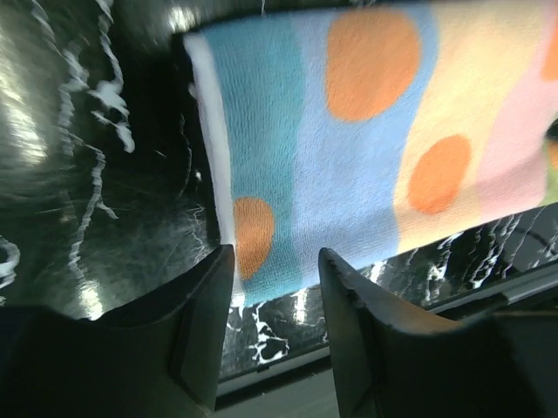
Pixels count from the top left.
In the depth comparison of the spot at (117,102) and the spot at (410,264), the closer one is the spot at (117,102).
The depth at the spot at (43,231) is 0.138 metres.
The photo places the spot at (350,232) at a depth of 0.178 metres.
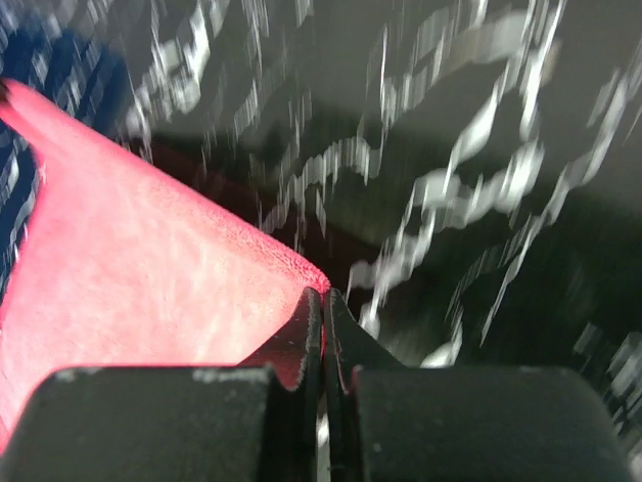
In the depth comparison of the spot at (628,18) and the spot at (280,90), the closer one is the spot at (628,18).
The depth at the spot at (50,447) is 0.030 metres.
The photo places the spot at (542,358) at a depth of 0.159 metres.
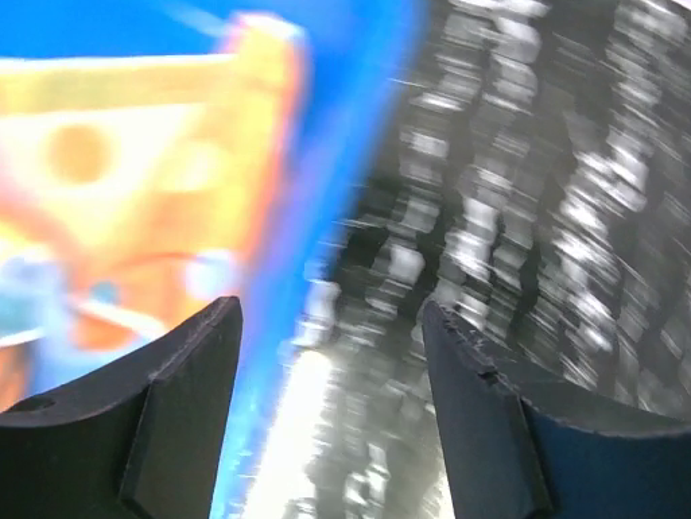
In the depth comparison of the spot at (50,219) and the spot at (497,465), the closer one is the spot at (497,465).
The depth at the spot at (138,26) is 0.374 metres.
The photo places the spot at (96,318) at a depth of 0.337 metres.
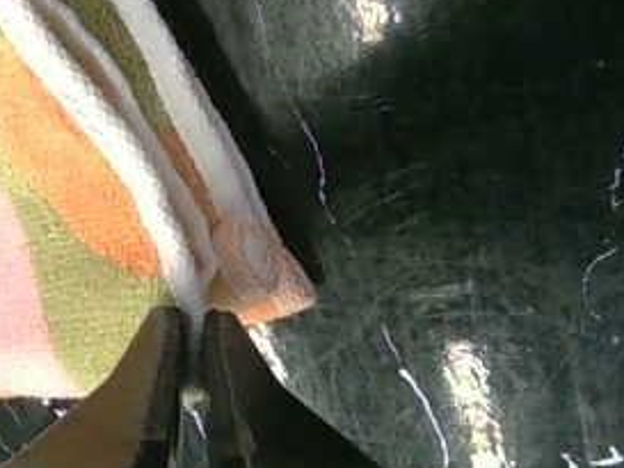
The depth at the spot at (467,126) is 0.135 metres.
The photo places the spot at (433,236) at a depth of 0.149 metres.
